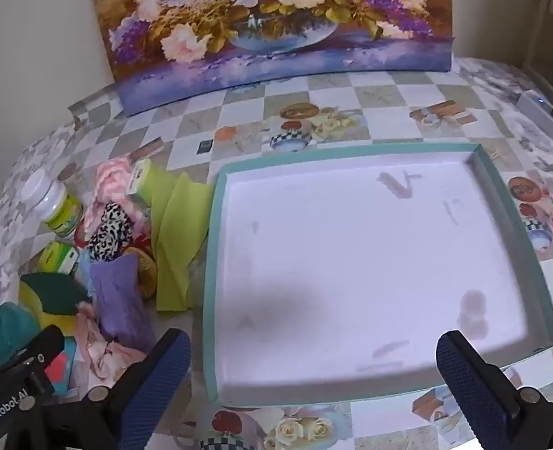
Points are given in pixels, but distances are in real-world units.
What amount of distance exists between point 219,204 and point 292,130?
149mm

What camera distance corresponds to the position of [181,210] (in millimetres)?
317

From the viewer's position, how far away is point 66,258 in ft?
1.018

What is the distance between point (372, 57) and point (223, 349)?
46.4 cm

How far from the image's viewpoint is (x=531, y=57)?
393 millimetres

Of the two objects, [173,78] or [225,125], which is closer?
[225,125]

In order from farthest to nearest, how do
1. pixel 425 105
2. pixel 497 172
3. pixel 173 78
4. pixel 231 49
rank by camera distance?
pixel 173 78 > pixel 231 49 > pixel 425 105 > pixel 497 172

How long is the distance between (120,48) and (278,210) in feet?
1.401

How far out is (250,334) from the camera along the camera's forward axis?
0.239 meters

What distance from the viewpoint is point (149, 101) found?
474mm

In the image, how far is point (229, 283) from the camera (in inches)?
10.53

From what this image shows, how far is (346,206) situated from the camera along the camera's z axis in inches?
11.37

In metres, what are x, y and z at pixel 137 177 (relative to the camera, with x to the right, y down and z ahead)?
(-0.147, -0.052, 0.286)

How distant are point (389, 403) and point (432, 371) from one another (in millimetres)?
44

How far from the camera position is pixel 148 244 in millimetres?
291

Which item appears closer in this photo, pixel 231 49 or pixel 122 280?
pixel 122 280

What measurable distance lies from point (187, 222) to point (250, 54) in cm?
29.9

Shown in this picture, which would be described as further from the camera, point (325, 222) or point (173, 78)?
point (173, 78)

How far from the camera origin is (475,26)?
39.6 centimetres

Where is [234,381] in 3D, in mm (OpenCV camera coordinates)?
(-38, 128, 219)

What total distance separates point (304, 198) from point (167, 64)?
357 millimetres

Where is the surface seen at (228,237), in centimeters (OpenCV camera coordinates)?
(-4.8, 1.2, 29.4)

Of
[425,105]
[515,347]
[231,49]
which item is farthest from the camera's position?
[231,49]
